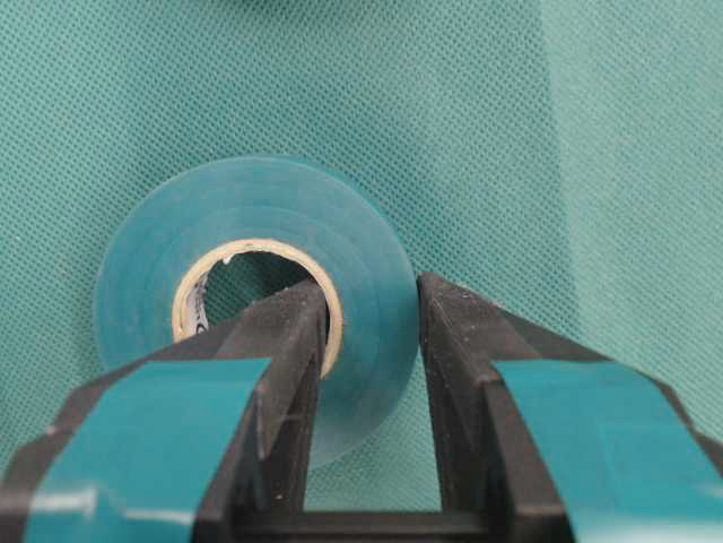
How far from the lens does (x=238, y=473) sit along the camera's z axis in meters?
0.078

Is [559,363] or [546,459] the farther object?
[559,363]

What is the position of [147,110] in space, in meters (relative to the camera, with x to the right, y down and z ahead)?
(-0.047, -0.036, 0.167)

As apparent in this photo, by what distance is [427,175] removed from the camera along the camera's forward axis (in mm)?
169

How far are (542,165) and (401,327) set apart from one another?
0.168 ft

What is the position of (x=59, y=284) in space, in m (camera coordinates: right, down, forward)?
(-0.070, 0.004, 0.173)

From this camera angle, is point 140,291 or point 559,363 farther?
point 140,291

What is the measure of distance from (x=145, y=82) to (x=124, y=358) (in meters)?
0.063

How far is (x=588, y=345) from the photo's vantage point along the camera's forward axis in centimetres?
17.5

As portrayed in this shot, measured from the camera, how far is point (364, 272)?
155mm

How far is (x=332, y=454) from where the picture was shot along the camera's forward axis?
16.2 centimetres

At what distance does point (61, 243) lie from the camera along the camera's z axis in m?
0.172

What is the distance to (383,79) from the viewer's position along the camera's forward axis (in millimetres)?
165

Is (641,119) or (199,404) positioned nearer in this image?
(199,404)

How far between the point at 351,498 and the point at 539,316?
6.6 cm

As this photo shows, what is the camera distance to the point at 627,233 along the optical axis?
0.560 feet
